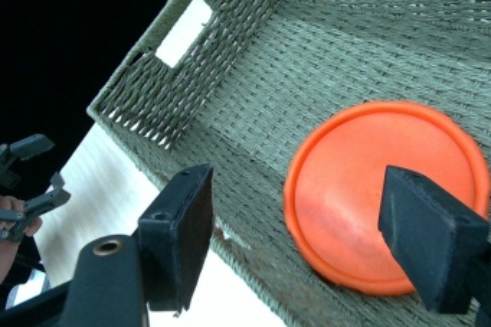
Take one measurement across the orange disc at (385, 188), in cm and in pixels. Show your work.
Real size ≈ 14.8 cm
Opposite edges: (309, 263), (453, 122)
Size in pixels = sqrt((453 - 309)^2 + (263 - 122)^2) = 202 px
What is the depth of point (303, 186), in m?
0.268
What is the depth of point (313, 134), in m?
0.277
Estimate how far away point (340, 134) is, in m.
0.269
